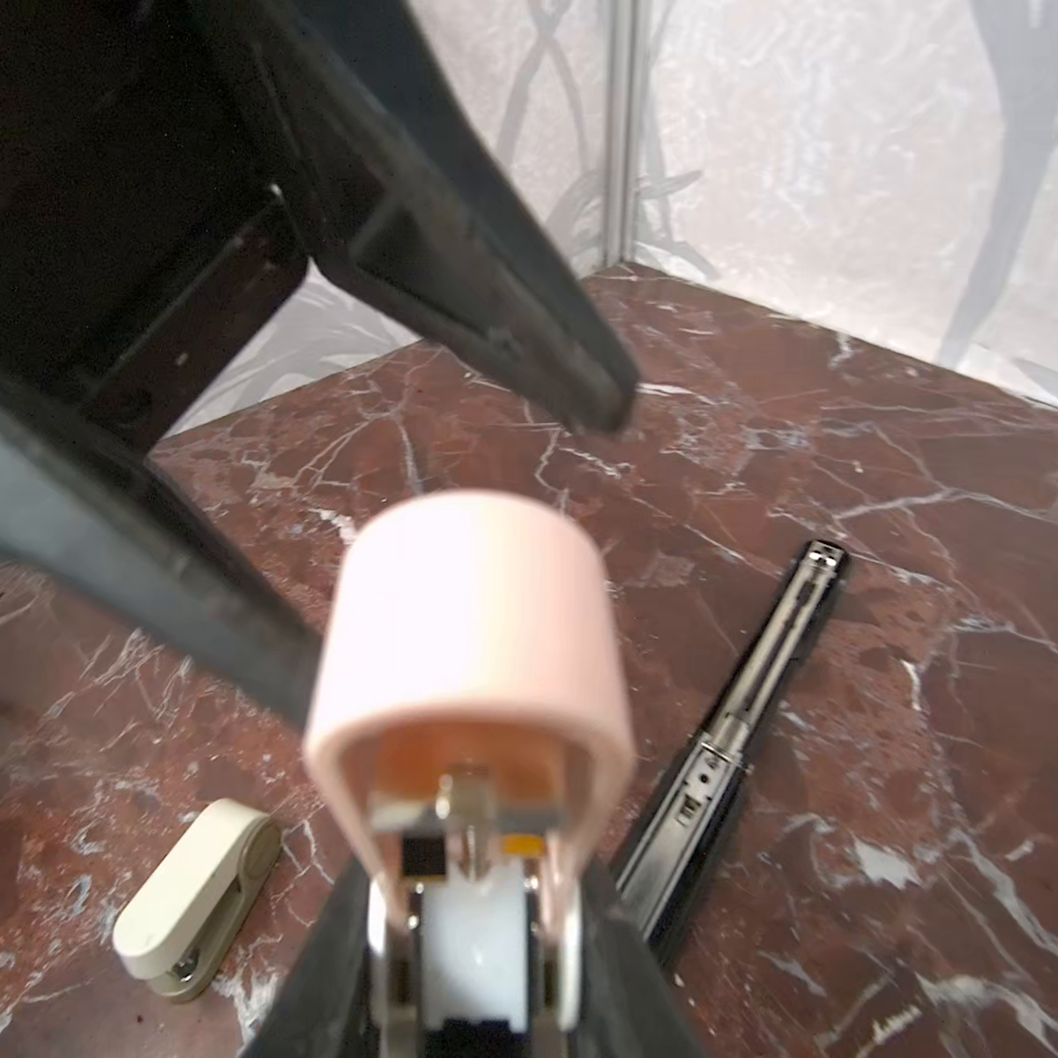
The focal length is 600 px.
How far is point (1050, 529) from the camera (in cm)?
34.6
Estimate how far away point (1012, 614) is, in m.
0.31
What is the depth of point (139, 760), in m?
0.31
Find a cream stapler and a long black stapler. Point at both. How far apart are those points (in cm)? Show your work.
Cream stapler: pixel (197, 892), depth: about 22.1 cm
Long black stapler: pixel (741, 733), depth: about 25.4 cm
Difference across the image: about 22.2 cm
Depth difference = 25.4 - 22.1 = 3.3 cm
Straight-line distance = sqrt(difference across the image^2 + depth difference^2) = sqrt(22.2^2 + 3.3^2) = 22.4 cm
